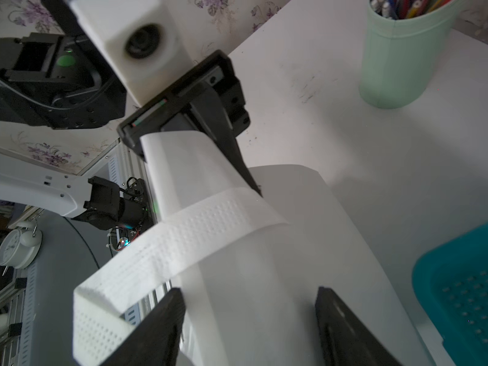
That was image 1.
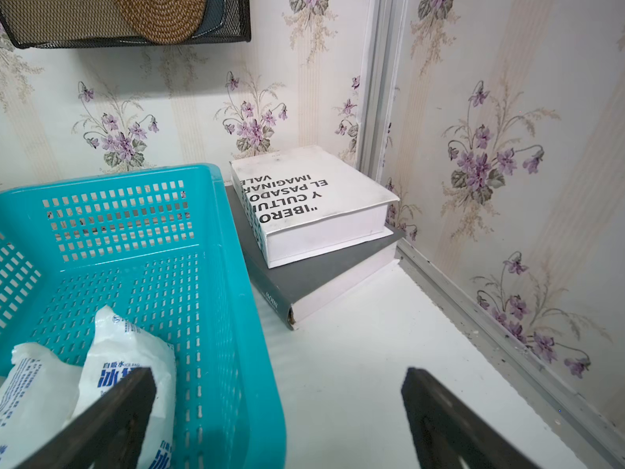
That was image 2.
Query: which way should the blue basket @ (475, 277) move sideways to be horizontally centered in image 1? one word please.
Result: left
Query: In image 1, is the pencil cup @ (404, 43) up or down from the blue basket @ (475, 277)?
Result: up
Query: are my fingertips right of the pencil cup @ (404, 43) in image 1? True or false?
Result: False.
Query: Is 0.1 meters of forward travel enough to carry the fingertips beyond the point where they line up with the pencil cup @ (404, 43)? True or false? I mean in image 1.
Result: False.
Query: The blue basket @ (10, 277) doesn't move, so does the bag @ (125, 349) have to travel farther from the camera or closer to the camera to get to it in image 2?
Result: farther
